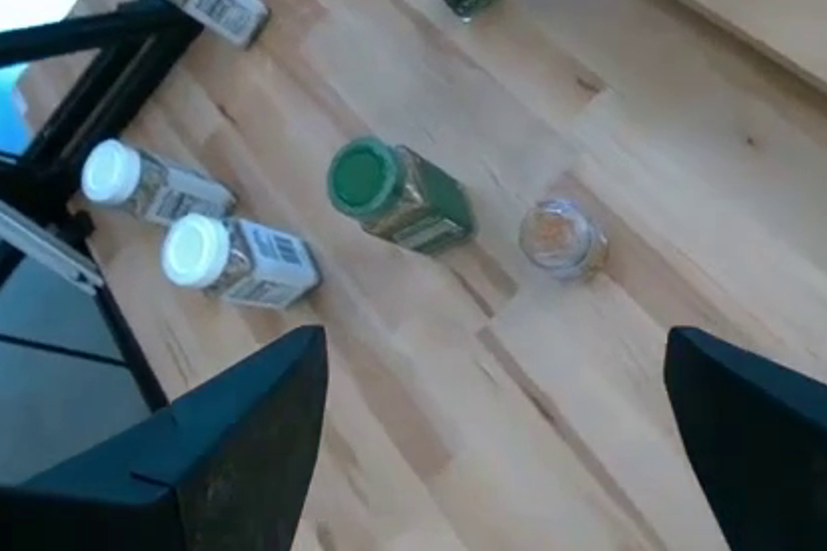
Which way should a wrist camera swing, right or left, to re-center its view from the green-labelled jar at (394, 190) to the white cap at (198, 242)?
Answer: left
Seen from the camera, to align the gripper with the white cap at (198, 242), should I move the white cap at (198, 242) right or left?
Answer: right
